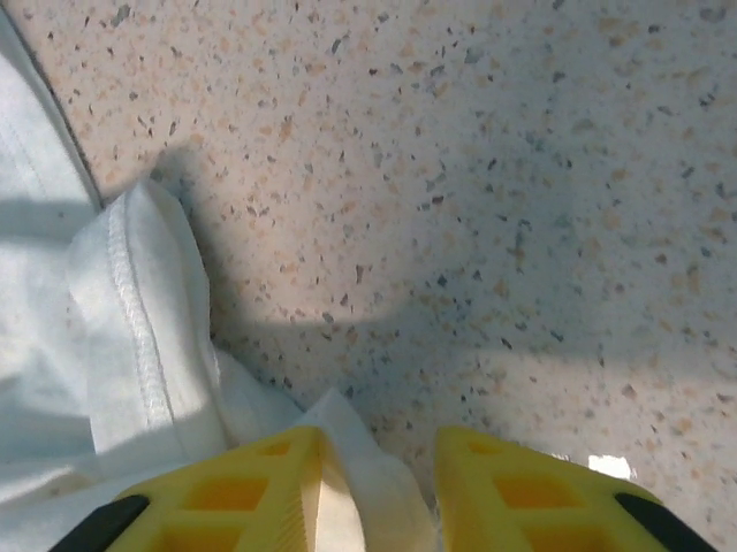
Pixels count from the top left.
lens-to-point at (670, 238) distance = 0.098 m.
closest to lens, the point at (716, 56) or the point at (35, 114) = The point at (716, 56).
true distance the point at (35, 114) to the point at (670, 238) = 0.176 m.
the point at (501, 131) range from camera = 0.104 m.
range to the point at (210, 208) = 0.127 m.
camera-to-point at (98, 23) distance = 0.126 m.
